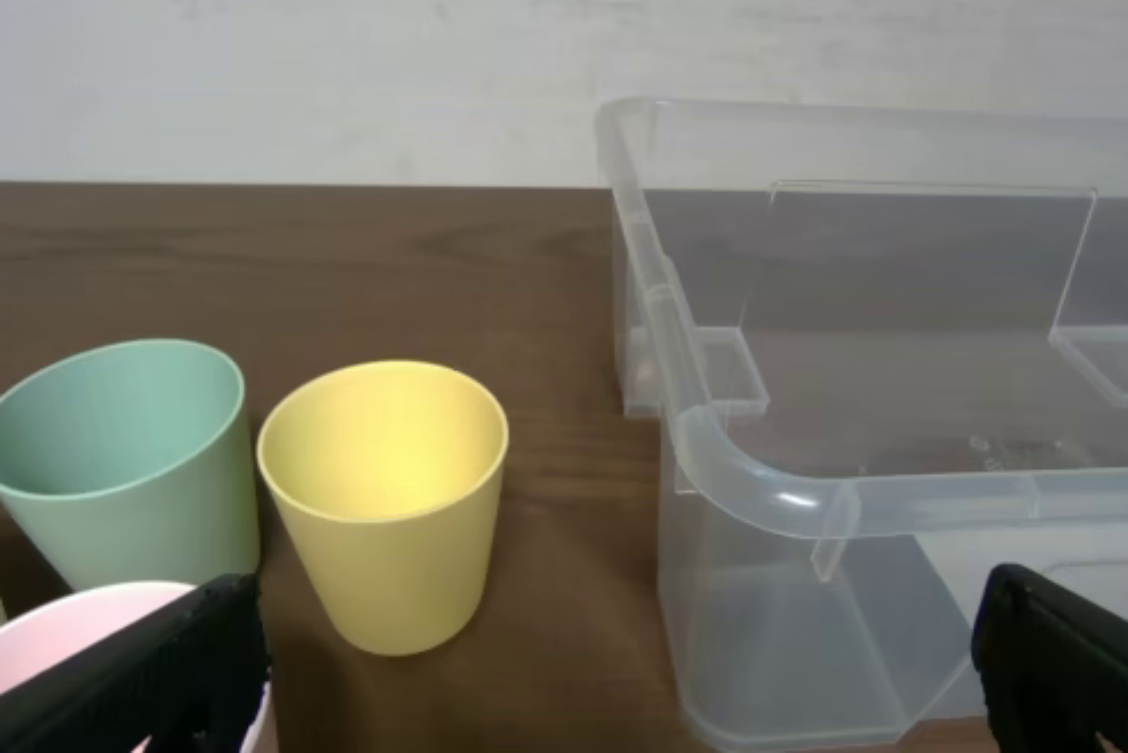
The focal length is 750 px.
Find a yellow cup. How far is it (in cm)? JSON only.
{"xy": [383, 443], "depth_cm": 27.4}
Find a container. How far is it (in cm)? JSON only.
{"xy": [977, 318], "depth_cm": 45.8}
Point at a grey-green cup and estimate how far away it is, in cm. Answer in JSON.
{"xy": [111, 447], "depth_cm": 27.0}
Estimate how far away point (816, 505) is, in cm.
15.6
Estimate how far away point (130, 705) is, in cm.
7.1
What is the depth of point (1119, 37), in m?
0.58
